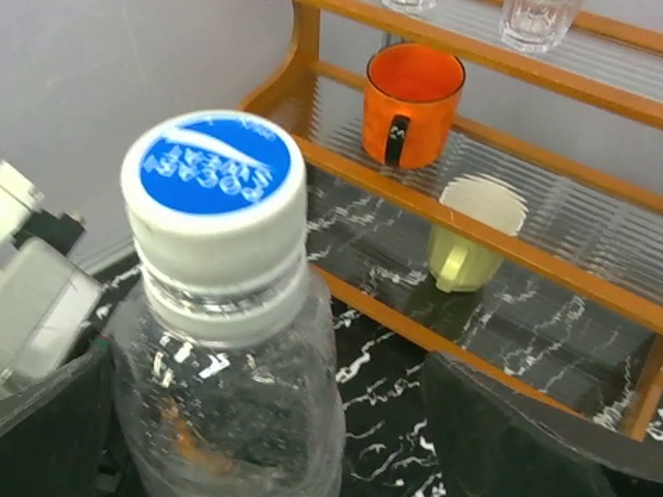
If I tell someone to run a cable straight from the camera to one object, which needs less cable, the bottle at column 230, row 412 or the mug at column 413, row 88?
The bottle.
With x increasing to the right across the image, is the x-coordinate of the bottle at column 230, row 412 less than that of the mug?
Yes.
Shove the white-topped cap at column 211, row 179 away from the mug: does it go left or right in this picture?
Left.
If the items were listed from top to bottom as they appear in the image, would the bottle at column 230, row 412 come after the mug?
Yes.
